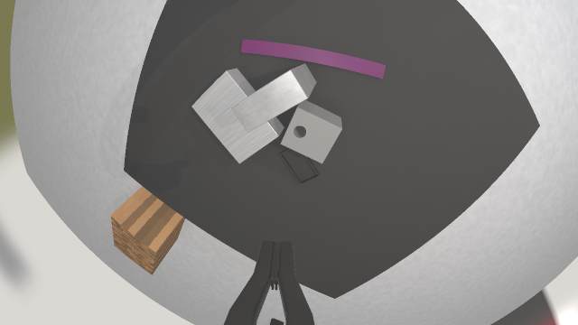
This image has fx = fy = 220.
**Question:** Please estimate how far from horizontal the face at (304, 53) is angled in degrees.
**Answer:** 0

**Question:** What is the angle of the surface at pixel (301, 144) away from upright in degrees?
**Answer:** 90

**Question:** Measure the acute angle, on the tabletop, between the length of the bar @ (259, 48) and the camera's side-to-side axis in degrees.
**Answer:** 9

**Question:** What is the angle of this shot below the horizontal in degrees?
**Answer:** 60

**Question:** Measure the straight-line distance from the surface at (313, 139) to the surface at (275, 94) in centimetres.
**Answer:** 13

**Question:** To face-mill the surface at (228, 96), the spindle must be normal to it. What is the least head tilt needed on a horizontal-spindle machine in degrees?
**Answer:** 90

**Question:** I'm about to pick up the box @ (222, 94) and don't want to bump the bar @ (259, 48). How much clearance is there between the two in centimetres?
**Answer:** 3

